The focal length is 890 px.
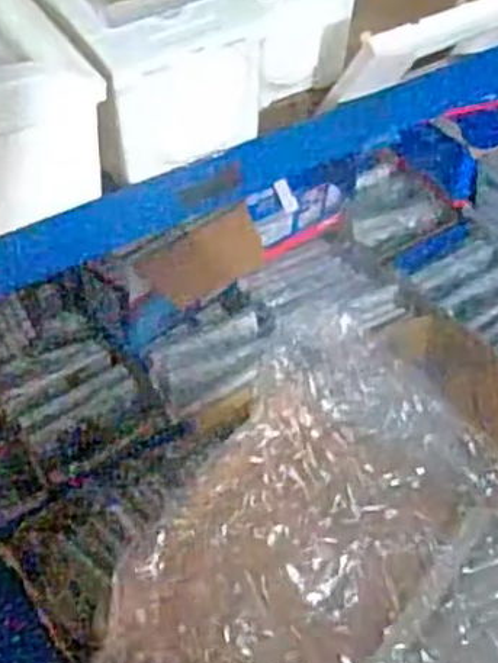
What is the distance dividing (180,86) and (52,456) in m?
0.568

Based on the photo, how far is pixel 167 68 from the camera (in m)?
0.329

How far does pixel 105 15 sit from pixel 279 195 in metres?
0.594

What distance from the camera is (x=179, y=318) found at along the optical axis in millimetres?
911

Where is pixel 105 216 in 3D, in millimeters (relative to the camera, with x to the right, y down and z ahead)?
(-140, -112, 862)

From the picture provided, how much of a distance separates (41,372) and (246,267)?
0.235 meters

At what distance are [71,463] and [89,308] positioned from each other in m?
0.153

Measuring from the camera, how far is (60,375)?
0.881 m

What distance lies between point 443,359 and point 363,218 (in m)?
0.231

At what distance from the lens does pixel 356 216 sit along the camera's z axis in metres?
1.082

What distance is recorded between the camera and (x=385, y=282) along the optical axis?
1.005 metres

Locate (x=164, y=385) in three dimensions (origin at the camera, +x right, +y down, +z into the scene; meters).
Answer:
(-0.085, 0.054, 0.895)

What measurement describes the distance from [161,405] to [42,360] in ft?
0.411

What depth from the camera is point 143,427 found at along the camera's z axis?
2.872 feet

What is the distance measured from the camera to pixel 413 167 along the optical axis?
1078 mm

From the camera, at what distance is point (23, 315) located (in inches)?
33.89

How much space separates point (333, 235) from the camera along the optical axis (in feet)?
3.452

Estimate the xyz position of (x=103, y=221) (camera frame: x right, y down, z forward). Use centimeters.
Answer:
(-14.1, -10.8, 86.3)
